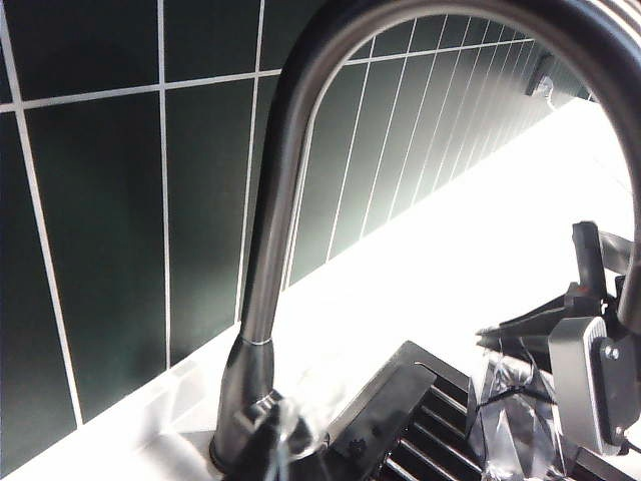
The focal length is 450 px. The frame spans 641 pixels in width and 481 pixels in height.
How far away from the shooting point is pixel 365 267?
63.3 cm

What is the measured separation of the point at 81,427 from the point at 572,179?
1.135m

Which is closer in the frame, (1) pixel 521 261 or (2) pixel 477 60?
(2) pixel 477 60

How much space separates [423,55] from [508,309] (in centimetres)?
36.3

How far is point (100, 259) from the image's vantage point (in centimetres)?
27.9

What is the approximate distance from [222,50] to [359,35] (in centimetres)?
12.3

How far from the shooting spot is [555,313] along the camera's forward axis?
33.0cm

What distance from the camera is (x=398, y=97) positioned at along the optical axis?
516mm

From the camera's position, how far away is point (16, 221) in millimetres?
227

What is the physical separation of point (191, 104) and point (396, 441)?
366 mm

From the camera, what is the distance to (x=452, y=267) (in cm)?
71.2

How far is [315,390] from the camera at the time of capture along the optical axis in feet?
1.506

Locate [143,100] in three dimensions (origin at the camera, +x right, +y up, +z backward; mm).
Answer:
(-104, 79, -255)

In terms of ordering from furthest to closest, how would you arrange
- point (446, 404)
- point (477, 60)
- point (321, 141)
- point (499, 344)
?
point (477, 60), point (446, 404), point (321, 141), point (499, 344)

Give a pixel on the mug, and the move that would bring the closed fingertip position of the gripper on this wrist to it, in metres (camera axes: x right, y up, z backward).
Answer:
[511, 411], offset (0.142, -0.086, -0.239)

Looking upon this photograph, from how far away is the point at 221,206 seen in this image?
350mm

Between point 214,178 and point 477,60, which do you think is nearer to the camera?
point 214,178

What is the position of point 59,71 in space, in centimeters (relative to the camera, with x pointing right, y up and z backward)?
(-12.6, 7.9, -21.3)
